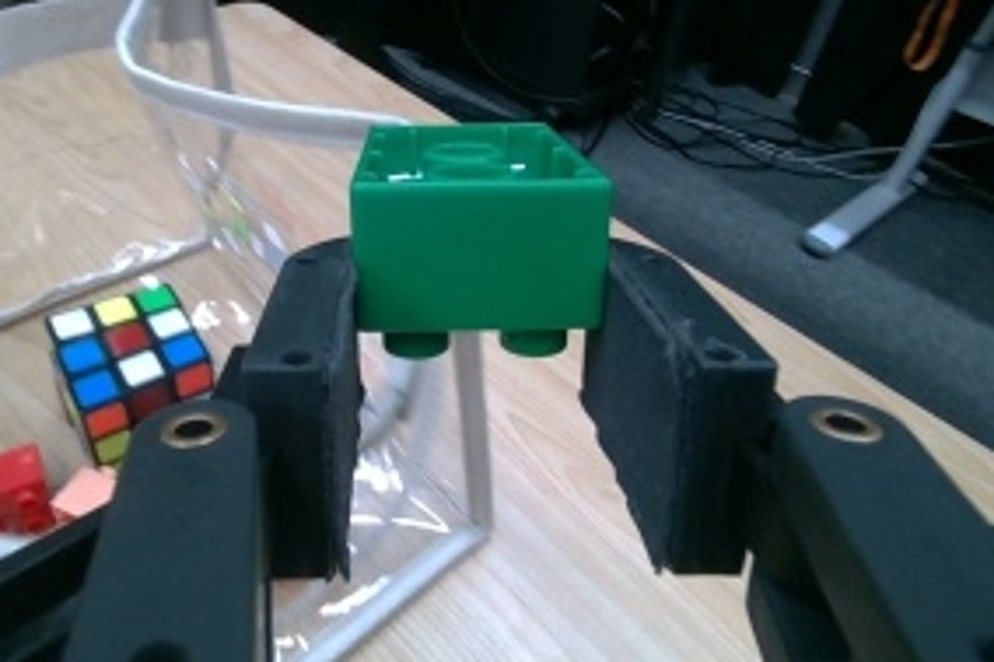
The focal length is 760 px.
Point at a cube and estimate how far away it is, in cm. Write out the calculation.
Position in the image: (131, 359)
Edges: (64, 400), (194, 331)
Apparent size = sqrt((194 - 64)^2 + (400 - 331)^2) = 147 px
True size: about 5.7 cm
Depth = focal length * true size / apparent size = 760 * 5.7 / 147 = 29.5 cm
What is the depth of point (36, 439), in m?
0.35
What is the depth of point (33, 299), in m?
0.41
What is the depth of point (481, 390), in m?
0.28
